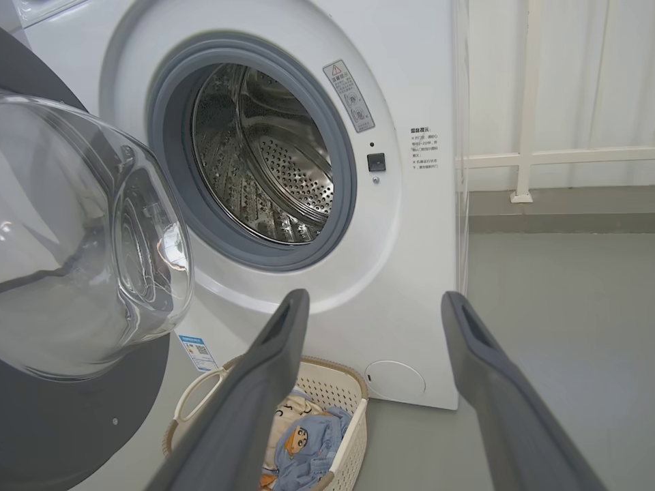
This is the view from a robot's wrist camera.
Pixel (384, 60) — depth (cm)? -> Roughly 32.5 cm.
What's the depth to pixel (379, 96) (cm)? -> Roughly 35.6 cm.
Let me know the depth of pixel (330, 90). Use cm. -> Roughly 37.6 cm.
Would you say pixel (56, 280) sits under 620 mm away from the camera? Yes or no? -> Yes.
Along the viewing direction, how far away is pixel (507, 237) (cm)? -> Roughly 108.4 cm.
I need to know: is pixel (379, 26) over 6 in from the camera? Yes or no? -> Yes.
